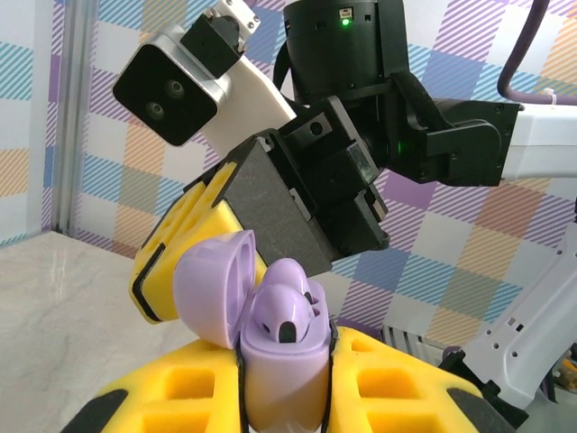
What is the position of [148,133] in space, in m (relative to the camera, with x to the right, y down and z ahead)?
(-0.277, -0.172, 0.723)

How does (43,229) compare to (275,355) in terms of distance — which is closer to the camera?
(275,355)

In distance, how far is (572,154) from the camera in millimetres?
264

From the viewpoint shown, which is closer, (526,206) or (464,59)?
(464,59)

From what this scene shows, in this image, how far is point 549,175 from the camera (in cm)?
26.5

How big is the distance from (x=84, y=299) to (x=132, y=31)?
0.505 meters

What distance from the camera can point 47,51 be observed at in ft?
2.119

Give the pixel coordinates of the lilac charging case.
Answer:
(280, 362)

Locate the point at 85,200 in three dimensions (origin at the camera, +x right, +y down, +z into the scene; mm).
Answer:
(-444, -38, 787)

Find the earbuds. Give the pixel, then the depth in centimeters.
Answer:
[284, 311], 7.3 centimeters

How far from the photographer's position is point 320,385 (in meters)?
0.071

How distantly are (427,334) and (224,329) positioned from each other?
29.30 inches

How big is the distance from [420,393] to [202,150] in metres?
0.696

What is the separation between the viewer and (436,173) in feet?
0.741

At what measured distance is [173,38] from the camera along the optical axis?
14.9 centimetres

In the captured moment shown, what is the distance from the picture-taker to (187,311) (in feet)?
0.233

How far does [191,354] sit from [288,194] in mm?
76

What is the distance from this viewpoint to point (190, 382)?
6.8 cm

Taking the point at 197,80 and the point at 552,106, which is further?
the point at 552,106
